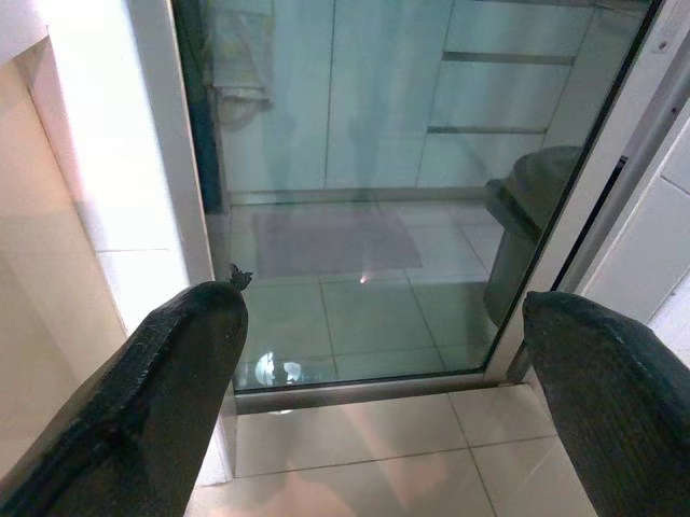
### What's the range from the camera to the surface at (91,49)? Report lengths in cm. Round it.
32 centimeters

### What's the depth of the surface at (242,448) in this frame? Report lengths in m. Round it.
0.83 meters

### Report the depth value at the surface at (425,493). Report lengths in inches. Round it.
31 inches

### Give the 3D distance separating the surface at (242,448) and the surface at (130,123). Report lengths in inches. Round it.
26 inches

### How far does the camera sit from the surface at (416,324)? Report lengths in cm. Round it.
94 centimeters

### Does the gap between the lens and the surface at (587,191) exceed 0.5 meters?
yep

